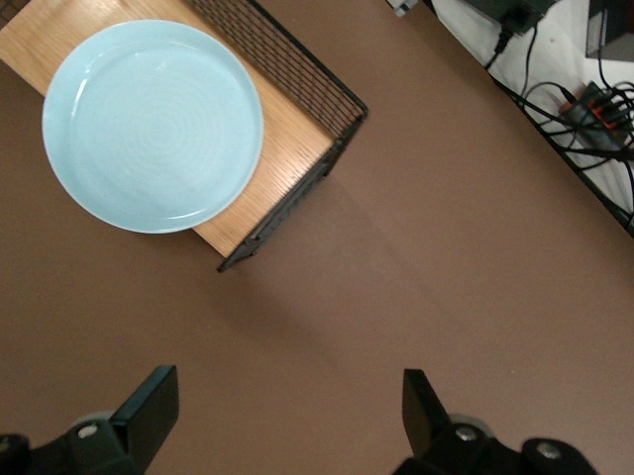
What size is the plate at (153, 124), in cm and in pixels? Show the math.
Actual span ≈ 18.4 cm
Opposite edges: (43, 126), (263, 126)
Span in the image = 263 - 43 = 220 px
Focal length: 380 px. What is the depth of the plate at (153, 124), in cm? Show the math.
Depth = focal length * actual span / span in the image = 380 * 18.4 / 220 = 31.8 cm
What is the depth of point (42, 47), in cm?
34.4
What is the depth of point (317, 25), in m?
0.525
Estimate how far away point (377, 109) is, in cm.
53.1
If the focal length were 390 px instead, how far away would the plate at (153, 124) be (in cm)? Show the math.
Depth = focal length * actual span / span in the image = 390 * 18.4 / 220 = 32.6 cm
